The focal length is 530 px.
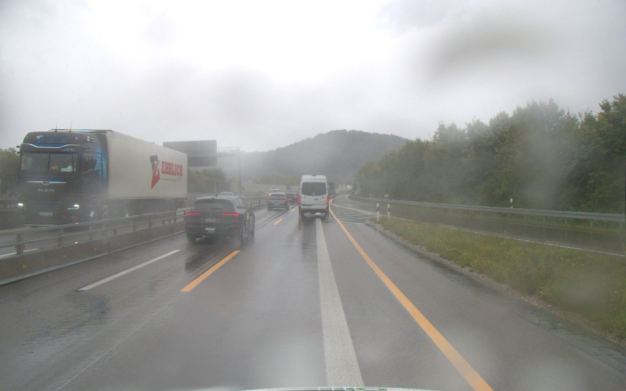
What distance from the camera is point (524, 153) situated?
37472mm

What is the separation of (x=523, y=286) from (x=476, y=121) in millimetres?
43347

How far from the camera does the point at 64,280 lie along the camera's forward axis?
10878 mm

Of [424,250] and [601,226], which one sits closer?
[424,250]

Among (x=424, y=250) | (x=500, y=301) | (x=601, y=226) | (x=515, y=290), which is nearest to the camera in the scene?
(x=500, y=301)

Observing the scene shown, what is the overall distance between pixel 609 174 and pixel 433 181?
2919cm

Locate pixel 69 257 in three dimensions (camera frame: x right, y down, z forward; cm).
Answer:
(-515, 128, 1089)

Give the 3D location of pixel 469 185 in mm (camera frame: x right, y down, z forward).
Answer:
(13737, -559, 47690)

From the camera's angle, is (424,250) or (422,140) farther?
(422,140)

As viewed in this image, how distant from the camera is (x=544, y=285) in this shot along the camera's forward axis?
28.1ft

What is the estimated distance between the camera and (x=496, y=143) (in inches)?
1773

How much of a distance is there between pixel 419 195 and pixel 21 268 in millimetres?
54910

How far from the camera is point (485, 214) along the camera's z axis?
42.9 metres

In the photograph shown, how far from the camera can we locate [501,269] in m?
10.4

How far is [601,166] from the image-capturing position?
2918 centimetres

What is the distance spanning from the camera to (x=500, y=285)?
30.3ft

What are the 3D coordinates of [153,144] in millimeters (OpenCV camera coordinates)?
(-8868, -2475, 28318)

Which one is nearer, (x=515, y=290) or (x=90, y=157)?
(x=515, y=290)

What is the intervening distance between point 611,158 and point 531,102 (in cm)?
2076

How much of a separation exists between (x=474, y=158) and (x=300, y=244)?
1949 cm

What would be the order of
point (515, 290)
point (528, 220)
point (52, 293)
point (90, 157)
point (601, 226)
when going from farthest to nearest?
point (528, 220) → point (601, 226) → point (90, 157) → point (52, 293) → point (515, 290)

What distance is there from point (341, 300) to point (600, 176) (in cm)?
2754

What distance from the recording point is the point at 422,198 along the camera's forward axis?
201 feet
